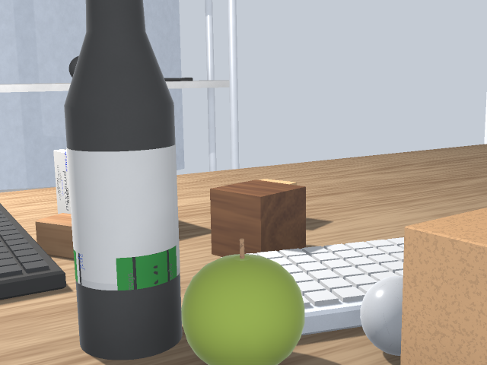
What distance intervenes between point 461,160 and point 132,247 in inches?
34.51

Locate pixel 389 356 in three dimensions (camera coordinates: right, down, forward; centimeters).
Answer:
(8.0, 9.5, 33.6)

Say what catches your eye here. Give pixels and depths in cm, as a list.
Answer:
- cube (257,217): 48.9 cm

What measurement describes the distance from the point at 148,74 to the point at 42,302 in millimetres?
195

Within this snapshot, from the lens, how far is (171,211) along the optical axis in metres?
0.341

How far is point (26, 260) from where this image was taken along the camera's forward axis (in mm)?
466

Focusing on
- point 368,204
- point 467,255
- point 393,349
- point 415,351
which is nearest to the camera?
point 467,255

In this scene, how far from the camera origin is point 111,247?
12.81 inches

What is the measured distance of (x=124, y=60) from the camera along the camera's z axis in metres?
0.318

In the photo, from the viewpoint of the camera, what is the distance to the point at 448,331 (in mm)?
275

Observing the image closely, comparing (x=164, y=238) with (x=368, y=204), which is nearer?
(x=164, y=238)

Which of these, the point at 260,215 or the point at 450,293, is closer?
the point at 450,293

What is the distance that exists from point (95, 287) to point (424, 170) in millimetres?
739

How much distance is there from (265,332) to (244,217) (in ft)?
0.695

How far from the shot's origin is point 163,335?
0.344 metres

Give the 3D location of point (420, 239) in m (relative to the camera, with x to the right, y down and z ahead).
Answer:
(0.081, 0.026, 0.282)

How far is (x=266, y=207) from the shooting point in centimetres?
49.1

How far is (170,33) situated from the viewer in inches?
213.48
